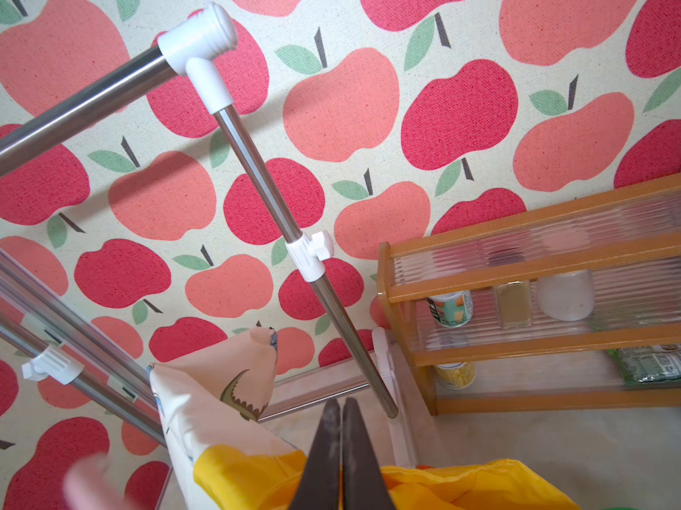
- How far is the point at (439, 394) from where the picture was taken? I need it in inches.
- I'd estimate 20.4 inches.
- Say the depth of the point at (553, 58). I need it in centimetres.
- I'd estimate 41.2 centimetres.
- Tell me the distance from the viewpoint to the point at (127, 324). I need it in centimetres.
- That's 62.2 centimetres.
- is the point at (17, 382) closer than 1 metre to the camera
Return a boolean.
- true
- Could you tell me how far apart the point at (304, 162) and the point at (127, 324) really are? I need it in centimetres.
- Close to 51.4 centimetres.
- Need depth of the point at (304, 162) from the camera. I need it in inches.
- The depth is 18.5 inches.
